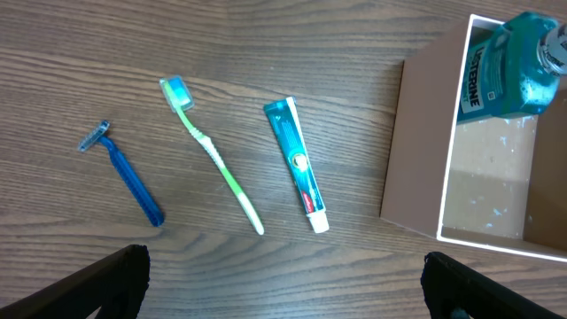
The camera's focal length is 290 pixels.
Input: Along the tool's pointing axis, how far past the tip is the teal bottle? Answer in a sentence.
Output: Looking down the gripper's axis, the fingertips are behind the teal bottle by 14.2 cm.
Input: State the lateral offset of the teal bottle with respect to the gripper tips. Answer in a sentence.
Output: Seen from the wrist camera, the teal bottle is offset from the fingertips by 16.6 cm to the right.
Input: Where does the toothpaste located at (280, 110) sit laterally compared with the fingertips? Answer in a sentence.
Output: The left-right offset of the toothpaste with respect to the end effector is 0.4 cm to the left.
Input: how much further forward from fingertips to the toothpaste
Answer in a sentence.
Output: The gripper's remaining advance to be level with the toothpaste is 22.7 cm.
Input: Using the camera on my hand, how far up or down is the teal bottle from where I point? Answer in a sentence.
Output: In the gripper frame, the vertical correction needed to align with the teal bottle is 4.6 cm up.
